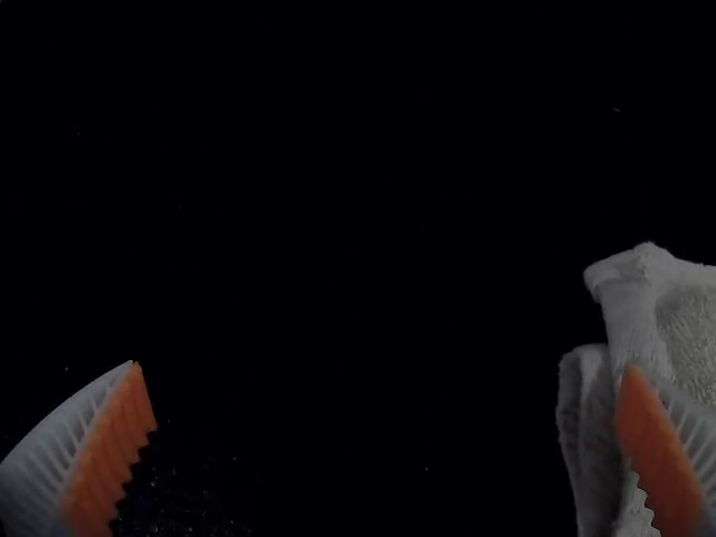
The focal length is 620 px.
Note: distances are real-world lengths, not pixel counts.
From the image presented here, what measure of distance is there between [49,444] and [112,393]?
0.018m

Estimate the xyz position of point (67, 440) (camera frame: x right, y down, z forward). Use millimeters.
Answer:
(-53, 27, 85)

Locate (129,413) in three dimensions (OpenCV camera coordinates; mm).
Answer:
(-48, 25, 101)

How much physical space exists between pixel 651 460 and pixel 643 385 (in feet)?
0.048

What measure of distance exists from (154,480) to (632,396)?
139mm

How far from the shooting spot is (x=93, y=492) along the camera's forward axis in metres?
0.084

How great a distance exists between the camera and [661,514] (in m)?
0.088

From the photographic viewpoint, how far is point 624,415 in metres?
0.109

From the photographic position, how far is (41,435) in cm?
8.3

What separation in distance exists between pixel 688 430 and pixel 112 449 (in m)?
0.099

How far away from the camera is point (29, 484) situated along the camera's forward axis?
74 mm

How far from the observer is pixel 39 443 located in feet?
0.269

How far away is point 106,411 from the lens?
0.309ft

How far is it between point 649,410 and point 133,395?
9.4cm

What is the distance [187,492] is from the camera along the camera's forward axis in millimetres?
167

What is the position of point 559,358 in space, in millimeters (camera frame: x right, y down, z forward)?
(54, 25, 189)

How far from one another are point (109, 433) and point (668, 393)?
0.098 m

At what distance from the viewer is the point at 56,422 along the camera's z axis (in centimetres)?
8.7
